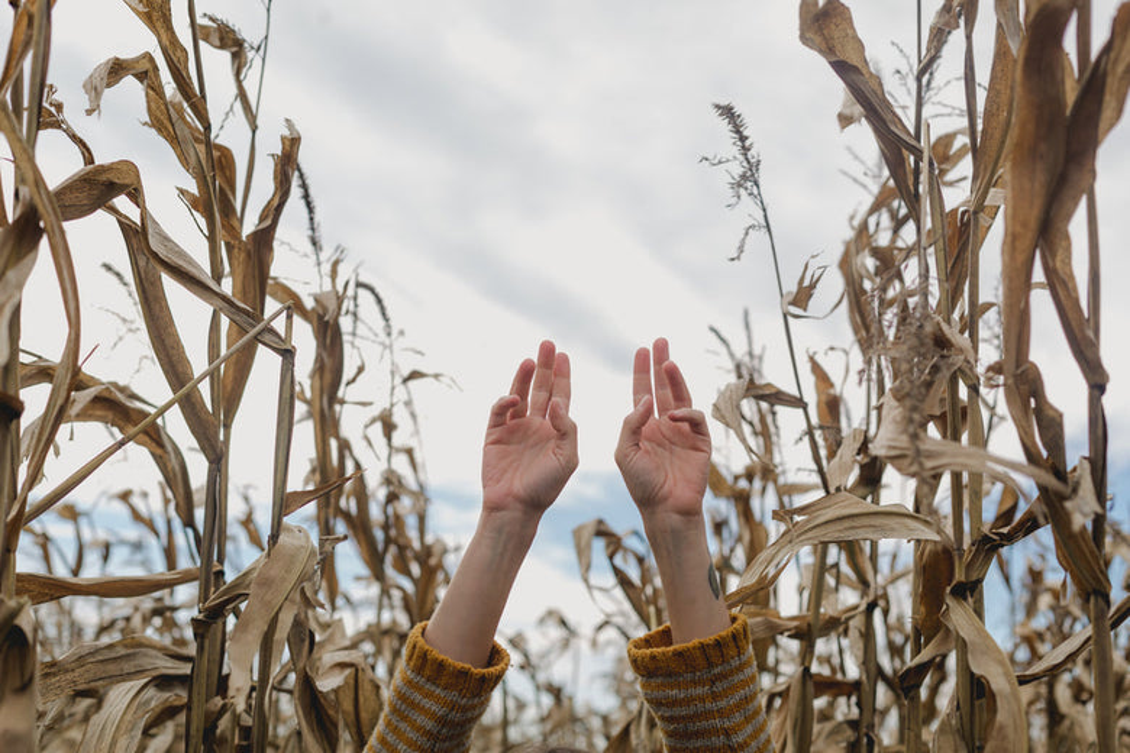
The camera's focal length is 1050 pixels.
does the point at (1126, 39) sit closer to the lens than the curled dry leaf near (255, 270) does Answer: Yes.
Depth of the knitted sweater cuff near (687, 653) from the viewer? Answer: Around 119.1 cm.
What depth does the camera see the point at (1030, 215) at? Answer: Around 86.0 cm.
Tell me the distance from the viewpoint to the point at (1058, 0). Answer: Around 82.0 cm.
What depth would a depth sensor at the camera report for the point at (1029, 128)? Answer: Around 85.0 cm.
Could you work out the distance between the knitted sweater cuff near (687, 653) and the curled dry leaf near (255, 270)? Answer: Around 65.4 cm.
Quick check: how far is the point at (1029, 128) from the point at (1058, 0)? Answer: Around 9.8 cm.
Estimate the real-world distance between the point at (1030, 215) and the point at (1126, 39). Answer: Around 15.5 cm.
